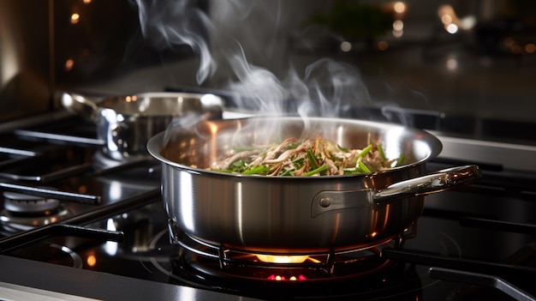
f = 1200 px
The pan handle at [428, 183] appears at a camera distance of 1.13 m.
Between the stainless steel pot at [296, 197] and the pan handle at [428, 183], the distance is 0.12 m.
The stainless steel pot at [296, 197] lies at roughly 1.12 m from the camera.
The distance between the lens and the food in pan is 1.27 m.
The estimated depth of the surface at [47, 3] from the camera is 1.86 m.
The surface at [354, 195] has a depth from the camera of 1.13 m.
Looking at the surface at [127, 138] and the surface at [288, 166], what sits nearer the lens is the surface at [288, 166].
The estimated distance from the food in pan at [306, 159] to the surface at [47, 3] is 0.74 m.
